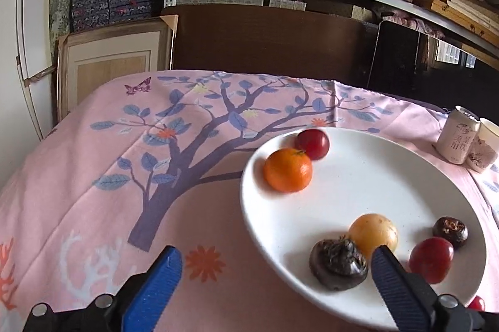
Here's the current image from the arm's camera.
<question>The big orange near (x=287, y=168): how wide, in cm?</question>
<answer>roughly 4.5 centimeters</answer>
<question>Camera-to-big orange near (x=287, y=168) range, in cm?</question>
<answer>roughly 22.7 centimeters</answer>
<question>Estimate the true distance between the white plate near (x=367, y=172) and the pale yellow fruit near (x=372, y=230). Answer in cm.</question>
<answer>roughly 13.1 centimeters</answer>
<question>What distance separates the big orange near (x=287, y=168) from the red tomato near (x=430, y=260), in cm?</question>
<answer>roughly 14.5 centimeters</answer>
